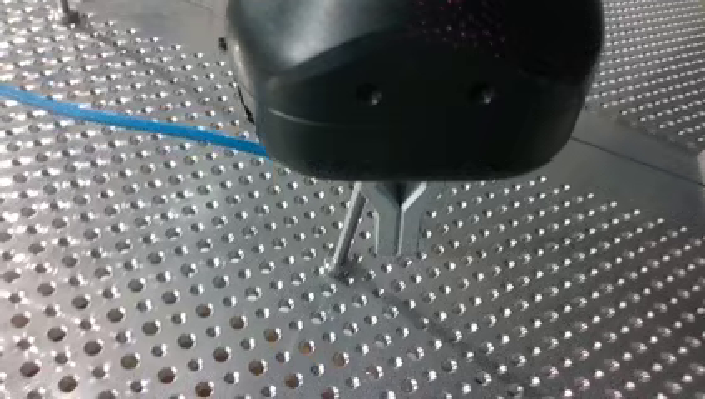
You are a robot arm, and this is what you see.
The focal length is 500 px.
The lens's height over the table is 10.4 inches.
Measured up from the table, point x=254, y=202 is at 0.0 inches.
